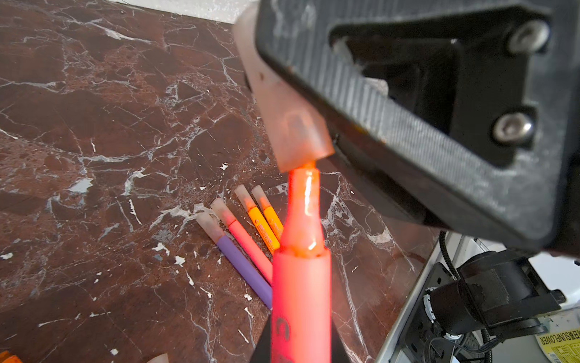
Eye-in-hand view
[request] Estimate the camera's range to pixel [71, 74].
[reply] 34.1 centimetres
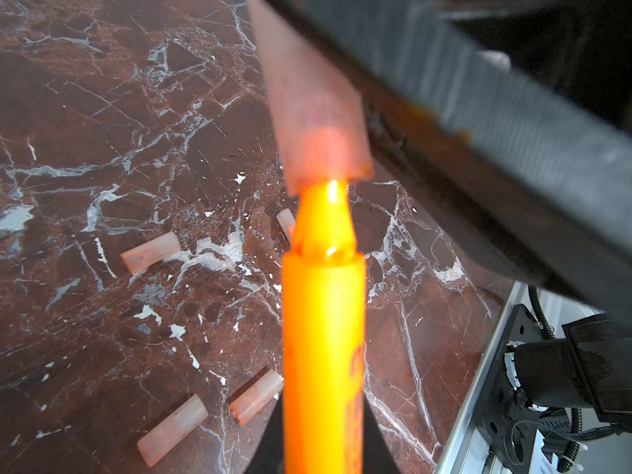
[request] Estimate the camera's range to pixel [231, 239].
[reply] 24.0 centimetres
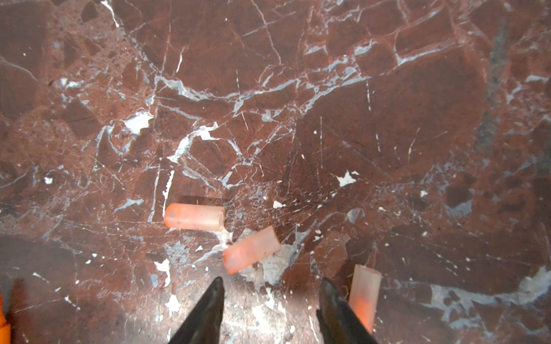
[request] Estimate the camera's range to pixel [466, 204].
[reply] 13.6 centimetres
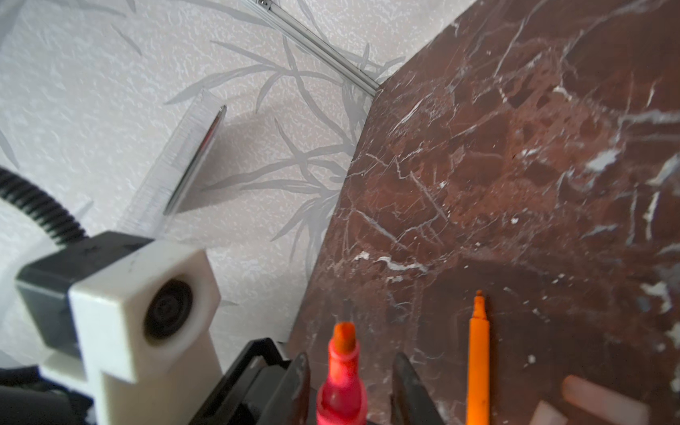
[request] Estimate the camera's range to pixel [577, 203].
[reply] 21.7 centimetres
